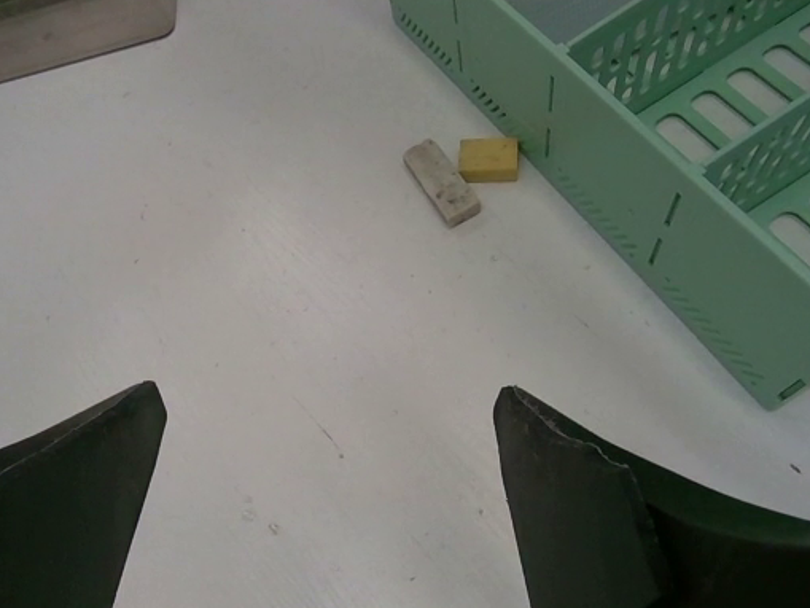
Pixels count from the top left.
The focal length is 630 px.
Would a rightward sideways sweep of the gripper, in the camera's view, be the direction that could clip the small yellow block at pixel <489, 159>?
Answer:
yes
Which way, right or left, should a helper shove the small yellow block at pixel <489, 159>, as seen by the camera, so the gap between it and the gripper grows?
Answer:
right
